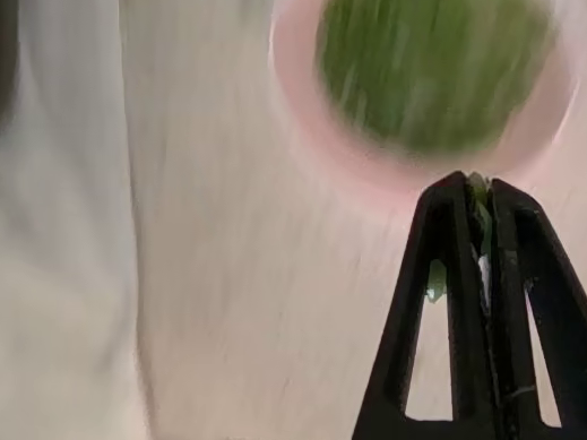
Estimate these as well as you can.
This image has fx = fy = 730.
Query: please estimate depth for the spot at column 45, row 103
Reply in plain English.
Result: Relative to the camera, the spot at column 45, row 103 sits at a depth of 40.3 cm.
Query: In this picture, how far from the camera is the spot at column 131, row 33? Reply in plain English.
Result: The spot at column 131, row 33 sits 39.0 cm from the camera.
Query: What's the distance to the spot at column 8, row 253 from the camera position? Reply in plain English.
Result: The distance between the lens and the spot at column 8, row 253 is 43.2 cm.
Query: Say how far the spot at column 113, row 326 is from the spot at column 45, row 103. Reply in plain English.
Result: Measured point to point, the spot at column 113, row 326 and the spot at column 45, row 103 are 12.6 cm apart.
